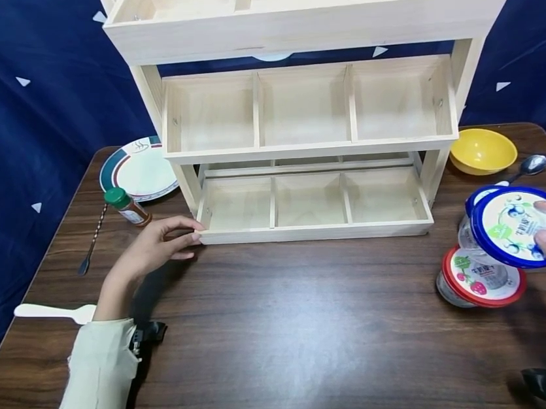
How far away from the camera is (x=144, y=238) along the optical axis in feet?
1.534

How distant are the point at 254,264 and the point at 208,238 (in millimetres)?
95

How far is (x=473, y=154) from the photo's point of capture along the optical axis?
1.894 feet

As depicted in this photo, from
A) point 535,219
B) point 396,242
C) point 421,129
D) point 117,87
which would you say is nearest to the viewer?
point 535,219

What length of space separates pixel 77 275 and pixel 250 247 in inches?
12.47

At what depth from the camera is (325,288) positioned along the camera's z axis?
49.8 centimetres

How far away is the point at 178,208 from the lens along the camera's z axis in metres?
0.628

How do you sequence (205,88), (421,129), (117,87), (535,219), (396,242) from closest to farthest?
(535,219)
(421,129)
(205,88)
(396,242)
(117,87)

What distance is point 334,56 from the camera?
0.508 m

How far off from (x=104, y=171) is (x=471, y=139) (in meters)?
0.759

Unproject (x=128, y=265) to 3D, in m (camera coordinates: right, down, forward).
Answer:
(-0.197, 0.093, 0.432)

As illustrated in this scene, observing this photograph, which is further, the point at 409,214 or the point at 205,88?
the point at 409,214

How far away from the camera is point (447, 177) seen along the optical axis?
1.922 feet

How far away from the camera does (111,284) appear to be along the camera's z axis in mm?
418

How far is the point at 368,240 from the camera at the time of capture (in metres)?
0.538

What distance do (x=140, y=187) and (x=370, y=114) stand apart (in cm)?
49.4

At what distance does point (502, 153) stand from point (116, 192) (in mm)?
694

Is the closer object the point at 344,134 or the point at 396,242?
the point at 344,134

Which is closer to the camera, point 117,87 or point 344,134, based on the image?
point 344,134

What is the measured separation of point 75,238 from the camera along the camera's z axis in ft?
2.032

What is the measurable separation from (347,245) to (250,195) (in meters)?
0.217

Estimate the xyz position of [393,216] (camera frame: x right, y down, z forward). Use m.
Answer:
(0.222, 0.024, 0.557)

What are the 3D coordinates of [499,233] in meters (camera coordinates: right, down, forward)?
(0.241, 0.034, 0.315)
